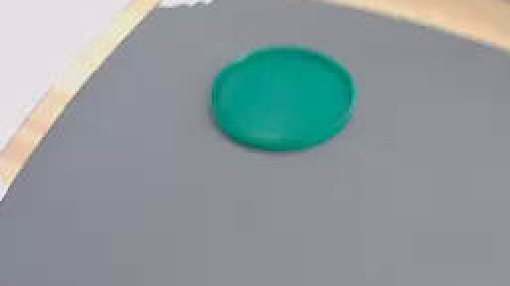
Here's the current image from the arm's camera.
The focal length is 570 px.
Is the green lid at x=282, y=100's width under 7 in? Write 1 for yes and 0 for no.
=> 1
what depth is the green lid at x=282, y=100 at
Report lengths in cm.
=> 32.4
